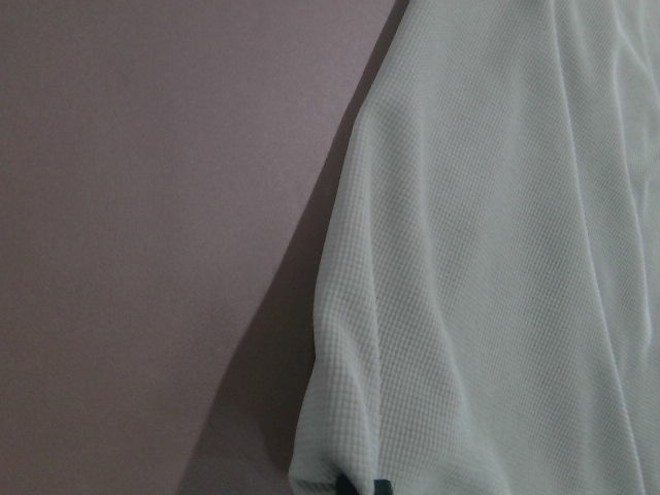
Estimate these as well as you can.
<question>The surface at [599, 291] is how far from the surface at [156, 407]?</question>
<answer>Estimated: 25.5 centimeters.</answer>
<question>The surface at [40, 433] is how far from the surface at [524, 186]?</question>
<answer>Estimated: 23.6 centimeters.</answer>
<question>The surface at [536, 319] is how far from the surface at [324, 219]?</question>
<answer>Estimated: 13.6 centimeters.</answer>
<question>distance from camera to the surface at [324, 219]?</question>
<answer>Roughly 19.6 centimeters from the viewpoint.</answer>
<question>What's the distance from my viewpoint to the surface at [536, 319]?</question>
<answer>I'd say 25.4 centimeters.</answer>
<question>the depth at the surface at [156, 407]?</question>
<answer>About 15.6 centimeters.</answer>
